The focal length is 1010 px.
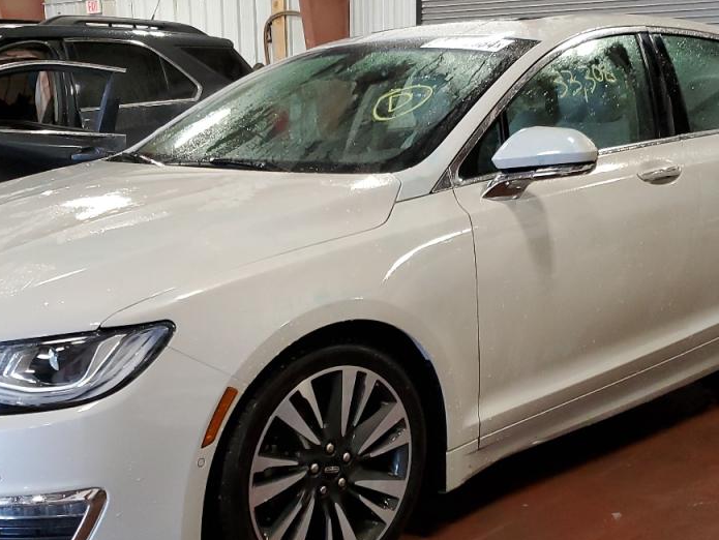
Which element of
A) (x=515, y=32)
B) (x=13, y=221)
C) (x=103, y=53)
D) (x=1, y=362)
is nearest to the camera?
(x=1, y=362)

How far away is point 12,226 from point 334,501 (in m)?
1.02

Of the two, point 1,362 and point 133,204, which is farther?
point 133,204

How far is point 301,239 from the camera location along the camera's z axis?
7.51 ft

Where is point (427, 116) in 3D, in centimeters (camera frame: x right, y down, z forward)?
(18, -41, 275)

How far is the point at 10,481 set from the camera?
1.92 metres

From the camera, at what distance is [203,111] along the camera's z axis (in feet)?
11.1

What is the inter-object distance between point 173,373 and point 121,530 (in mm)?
333

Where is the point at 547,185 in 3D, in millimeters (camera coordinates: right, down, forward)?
(506, -225, 2760)

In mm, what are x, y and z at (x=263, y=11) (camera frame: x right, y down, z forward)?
(-1094, -2913, 11699)

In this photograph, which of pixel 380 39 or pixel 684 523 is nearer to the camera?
pixel 684 523

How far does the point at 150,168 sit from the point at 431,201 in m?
0.94

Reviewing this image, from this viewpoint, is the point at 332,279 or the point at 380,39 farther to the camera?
the point at 380,39

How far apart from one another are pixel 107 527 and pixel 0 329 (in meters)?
0.44

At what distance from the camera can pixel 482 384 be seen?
8.47ft

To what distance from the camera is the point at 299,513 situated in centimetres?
230

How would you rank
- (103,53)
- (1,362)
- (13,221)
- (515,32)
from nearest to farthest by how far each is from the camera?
(1,362) → (13,221) → (515,32) → (103,53)

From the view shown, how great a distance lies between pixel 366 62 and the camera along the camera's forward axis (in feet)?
10.4

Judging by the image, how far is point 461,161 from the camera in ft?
8.60

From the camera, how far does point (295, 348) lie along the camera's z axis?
2235mm

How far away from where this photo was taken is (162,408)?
78.0 inches

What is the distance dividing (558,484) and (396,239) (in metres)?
1.13

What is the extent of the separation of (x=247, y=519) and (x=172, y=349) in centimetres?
45
